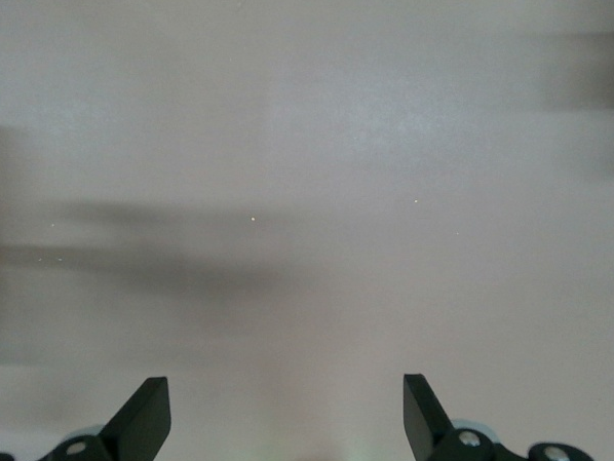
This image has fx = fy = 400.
How far back from the lens is the point at (428, 65)?
=> Approx. 0.557 m.
Can you tell how far the point at (487, 144) is from the camera?
=> Approx. 0.573 m.
From the camera, how far is the point at (327, 136)?
=> Approx. 0.580 m.
